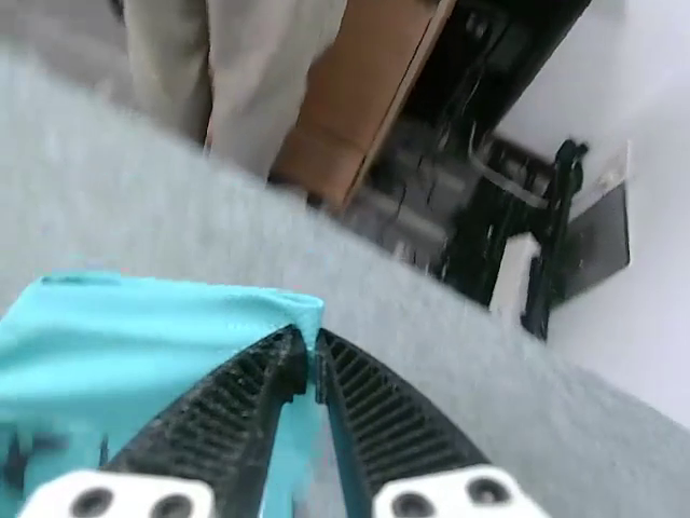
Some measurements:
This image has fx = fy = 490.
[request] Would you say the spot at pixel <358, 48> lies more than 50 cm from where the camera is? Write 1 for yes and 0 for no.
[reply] 1
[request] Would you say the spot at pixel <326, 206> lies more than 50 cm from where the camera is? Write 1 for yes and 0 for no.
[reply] 1
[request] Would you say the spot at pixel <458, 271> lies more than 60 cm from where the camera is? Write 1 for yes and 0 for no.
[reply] 1
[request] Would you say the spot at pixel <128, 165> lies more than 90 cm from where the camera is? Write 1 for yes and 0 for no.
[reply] 0
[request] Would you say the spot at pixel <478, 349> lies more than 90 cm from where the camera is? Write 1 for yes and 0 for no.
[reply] 0
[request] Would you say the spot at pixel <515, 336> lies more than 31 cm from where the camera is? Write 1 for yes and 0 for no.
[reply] 1
